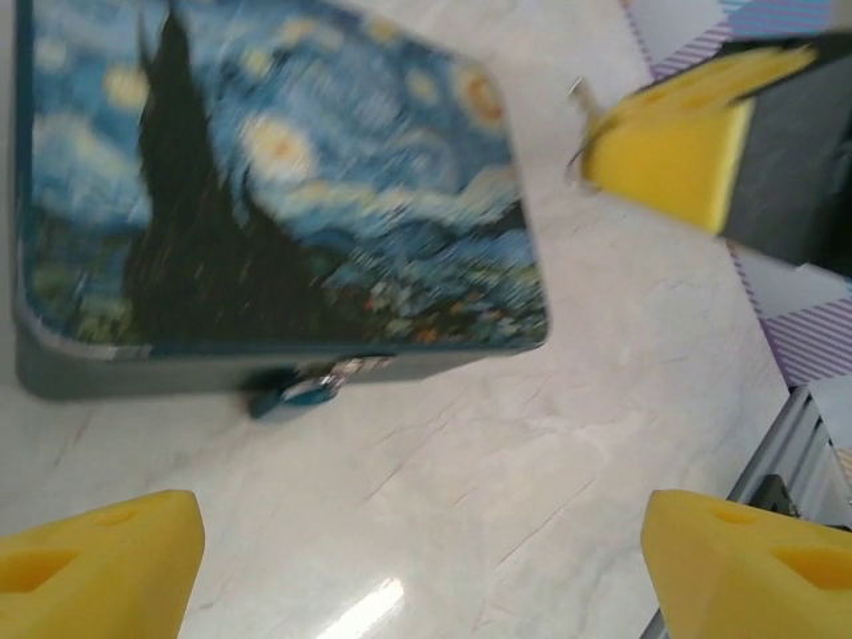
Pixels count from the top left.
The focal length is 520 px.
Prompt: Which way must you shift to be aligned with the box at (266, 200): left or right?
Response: left

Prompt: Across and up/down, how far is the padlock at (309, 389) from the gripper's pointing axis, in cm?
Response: left: 3.8cm; down: 2.7cm

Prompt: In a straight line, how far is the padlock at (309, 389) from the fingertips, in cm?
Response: roughly 9.5cm

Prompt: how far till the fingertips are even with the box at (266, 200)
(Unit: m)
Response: roughly 0.077m

